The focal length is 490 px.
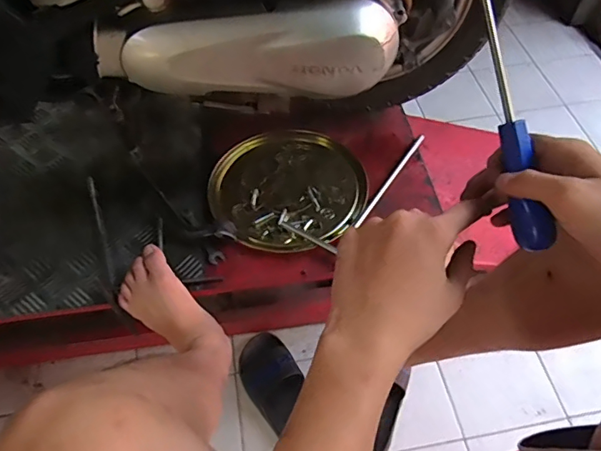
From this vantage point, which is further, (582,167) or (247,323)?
(247,323)

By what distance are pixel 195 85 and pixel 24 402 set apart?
77.1 cm

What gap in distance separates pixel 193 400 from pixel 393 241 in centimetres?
24.1

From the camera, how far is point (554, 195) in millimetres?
304

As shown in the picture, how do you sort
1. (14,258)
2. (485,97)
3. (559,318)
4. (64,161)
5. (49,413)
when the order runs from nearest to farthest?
(49,413)
(559,318)
(14,258)
(64,161)
(485,97)

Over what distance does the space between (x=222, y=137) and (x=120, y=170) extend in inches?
7.58

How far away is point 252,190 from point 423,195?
0.285 meters

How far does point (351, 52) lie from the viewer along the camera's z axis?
60.2 cm

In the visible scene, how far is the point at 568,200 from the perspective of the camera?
0.298 m

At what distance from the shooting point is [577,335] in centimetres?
47.3

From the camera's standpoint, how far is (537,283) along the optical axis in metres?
0.483

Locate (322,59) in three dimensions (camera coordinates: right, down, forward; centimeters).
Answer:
(2.6, -20.4, 60.5)

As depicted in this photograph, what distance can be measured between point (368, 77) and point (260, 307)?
0.537 meters

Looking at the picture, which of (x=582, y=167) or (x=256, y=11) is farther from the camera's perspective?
(x=256, y=11)

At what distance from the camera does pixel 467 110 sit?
146.0 centimetres

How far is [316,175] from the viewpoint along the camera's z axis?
85.1 cm

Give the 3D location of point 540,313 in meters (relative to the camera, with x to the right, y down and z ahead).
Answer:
(0.240, 0.088, 0.493)

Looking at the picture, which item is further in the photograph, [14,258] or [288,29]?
[14,258]

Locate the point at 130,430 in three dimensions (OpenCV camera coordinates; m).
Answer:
(-0.098, 0.118, 0.283)

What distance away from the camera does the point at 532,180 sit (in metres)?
0.318

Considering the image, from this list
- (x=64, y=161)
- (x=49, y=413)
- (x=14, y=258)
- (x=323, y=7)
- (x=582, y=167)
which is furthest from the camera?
(x=64, y=161)

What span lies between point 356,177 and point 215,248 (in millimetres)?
269

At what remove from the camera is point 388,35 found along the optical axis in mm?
608
